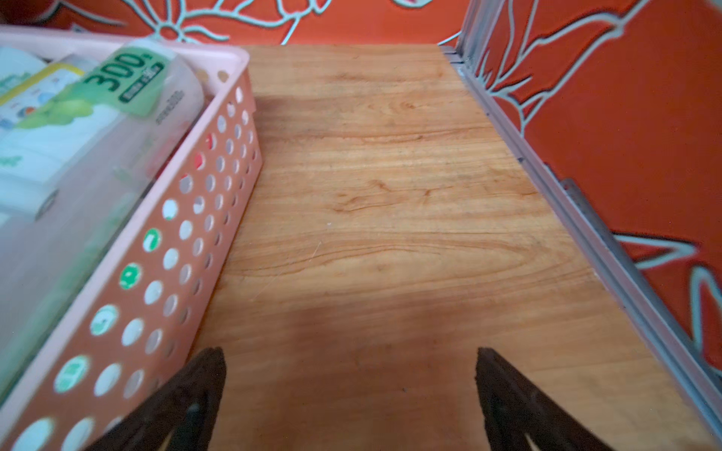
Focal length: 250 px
Right or left: which way to slide the gripper toward the pink basket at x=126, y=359? left
